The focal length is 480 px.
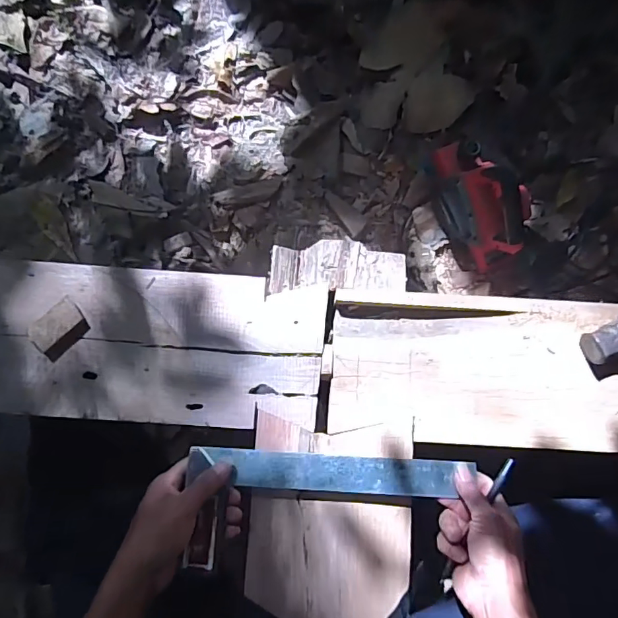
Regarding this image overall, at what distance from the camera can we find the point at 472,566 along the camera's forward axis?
0.441m

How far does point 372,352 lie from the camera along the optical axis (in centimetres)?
55.1

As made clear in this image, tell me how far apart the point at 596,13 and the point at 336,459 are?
109.9 centimetres

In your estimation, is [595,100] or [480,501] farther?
[595,100]

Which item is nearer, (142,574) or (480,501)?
(142,574)

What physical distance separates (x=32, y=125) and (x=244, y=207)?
1.503ft

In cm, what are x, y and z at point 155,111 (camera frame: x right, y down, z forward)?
(-31.2, -40.2, 96.8)

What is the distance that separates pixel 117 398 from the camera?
524mm

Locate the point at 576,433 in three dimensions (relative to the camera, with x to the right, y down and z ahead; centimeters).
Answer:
(30.2, 14.1, 53.8)

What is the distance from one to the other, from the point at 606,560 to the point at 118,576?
0.506 m

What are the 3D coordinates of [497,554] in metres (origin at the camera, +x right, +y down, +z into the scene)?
(0.170, 0.222, 0.429)

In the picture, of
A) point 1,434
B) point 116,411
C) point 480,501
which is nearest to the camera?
point 480,501

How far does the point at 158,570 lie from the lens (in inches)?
16.72

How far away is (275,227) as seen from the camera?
3.199 feet

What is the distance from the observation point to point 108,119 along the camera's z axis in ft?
3.184

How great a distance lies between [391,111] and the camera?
0.997m

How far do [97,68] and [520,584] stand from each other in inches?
44.41

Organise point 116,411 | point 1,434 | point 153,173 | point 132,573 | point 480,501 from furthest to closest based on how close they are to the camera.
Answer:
point 153,173
point 1,434
point 116,411
point 480,501
point 132,573

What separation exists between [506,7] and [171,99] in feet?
2.388

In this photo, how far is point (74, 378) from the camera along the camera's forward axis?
0.525 metres

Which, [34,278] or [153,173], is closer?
[34,278]

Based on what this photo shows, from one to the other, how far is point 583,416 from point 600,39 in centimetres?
90.2

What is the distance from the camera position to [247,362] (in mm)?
538
